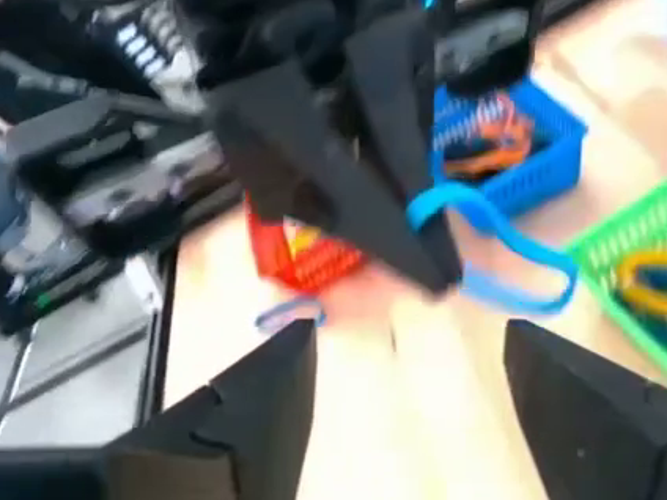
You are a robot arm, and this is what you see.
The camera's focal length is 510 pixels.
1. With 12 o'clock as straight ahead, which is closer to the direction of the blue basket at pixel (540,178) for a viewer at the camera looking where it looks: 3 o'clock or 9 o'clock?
3 o'clock
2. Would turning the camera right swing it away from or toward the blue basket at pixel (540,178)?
Toward
